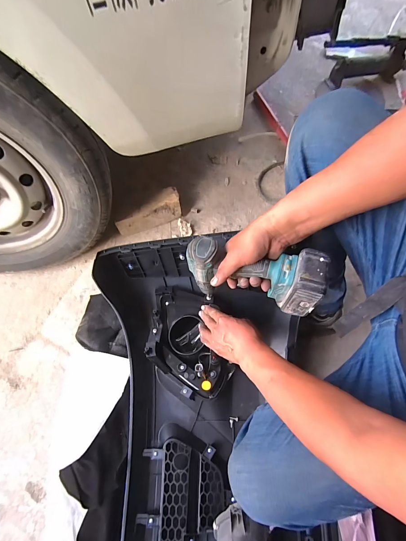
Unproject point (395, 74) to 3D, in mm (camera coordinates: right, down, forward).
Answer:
(808, -781, 1167)

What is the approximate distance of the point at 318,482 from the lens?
28.7 cm

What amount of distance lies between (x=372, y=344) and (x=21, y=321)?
0.954m

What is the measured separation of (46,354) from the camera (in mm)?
751

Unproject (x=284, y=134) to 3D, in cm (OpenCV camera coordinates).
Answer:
(31.2, -47.8, 103.3)

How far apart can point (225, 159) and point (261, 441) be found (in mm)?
954

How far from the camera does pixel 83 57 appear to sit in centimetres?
47.0

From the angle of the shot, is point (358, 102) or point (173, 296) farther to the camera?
point (173, 296)

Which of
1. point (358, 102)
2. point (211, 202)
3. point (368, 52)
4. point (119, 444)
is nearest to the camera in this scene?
point (358, 102)

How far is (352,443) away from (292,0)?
0.674m

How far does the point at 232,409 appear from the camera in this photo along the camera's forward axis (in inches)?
23.99

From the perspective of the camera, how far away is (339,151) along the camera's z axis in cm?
39.6

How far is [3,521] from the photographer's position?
56.8 centimetres

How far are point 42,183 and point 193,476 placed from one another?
79.6 cm

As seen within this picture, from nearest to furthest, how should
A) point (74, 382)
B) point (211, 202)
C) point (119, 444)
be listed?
point (119, 444), point (74, 382), point (211, 202)

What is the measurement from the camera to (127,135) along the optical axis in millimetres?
590

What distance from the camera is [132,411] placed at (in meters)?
0.622

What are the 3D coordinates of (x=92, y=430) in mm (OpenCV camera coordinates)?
(-257, 383, 557)

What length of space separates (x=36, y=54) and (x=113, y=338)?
1.934 feet

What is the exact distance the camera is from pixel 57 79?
1.593ft

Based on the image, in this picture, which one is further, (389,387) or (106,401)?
(106,401)

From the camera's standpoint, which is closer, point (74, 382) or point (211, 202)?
point (74, 382)

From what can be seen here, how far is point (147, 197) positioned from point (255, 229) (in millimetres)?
675
